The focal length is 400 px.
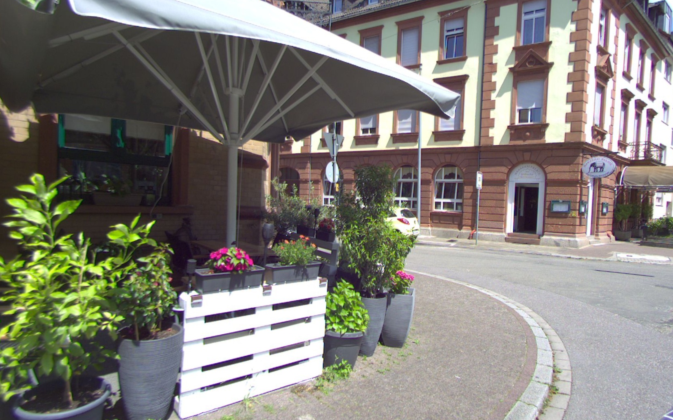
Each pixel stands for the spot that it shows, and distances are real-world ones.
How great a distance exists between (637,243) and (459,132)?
362 inches

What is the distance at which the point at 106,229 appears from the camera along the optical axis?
5.52 metres

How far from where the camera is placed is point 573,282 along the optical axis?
8.50 metres

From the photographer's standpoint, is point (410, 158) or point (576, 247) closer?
point (576, 247)

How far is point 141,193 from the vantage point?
19.0 ft

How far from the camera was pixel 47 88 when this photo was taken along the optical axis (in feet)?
16.0

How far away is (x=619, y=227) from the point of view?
20.7m

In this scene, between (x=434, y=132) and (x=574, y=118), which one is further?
(x=434, y=132)

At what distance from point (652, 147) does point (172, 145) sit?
2360 cm

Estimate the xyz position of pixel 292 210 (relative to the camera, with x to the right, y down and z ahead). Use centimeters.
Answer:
(-74, 1, 691)

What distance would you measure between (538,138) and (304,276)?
14456 mm

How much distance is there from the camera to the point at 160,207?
585cm

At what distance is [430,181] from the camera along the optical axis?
65.6 feet

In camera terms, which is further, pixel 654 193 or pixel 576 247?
pixel 654 193

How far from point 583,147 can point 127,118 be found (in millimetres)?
16765

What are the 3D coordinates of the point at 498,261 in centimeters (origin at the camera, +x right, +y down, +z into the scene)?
(463, 142, 1136)

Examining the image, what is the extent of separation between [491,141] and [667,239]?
8.54 meters

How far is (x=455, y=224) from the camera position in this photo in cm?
1938

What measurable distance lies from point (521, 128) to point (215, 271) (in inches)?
638

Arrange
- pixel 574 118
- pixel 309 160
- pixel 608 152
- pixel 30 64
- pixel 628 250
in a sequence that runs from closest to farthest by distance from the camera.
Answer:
pixel 30 64 → pixel 628 250 → pixel 574 118 → pixel 608 152 → pixel 309 160

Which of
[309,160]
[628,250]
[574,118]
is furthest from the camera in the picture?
[309,160]

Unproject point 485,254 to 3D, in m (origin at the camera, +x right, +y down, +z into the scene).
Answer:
(4.83, 1.39, 12.88)

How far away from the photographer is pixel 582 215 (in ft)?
54.1
